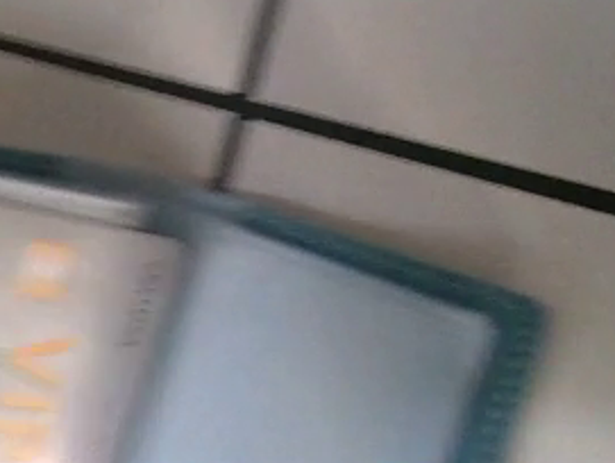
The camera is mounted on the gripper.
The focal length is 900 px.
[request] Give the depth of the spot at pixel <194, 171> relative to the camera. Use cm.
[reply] 18.3 centimeters
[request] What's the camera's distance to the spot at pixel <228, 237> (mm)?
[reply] 171 millimeters
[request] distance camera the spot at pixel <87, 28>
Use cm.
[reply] 19.2 centimeters
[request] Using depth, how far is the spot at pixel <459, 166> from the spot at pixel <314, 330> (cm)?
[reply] 3.9 centimeters
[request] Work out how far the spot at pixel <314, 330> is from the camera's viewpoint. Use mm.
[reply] 165 millimeters
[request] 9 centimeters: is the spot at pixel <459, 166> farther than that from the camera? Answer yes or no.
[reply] Yes
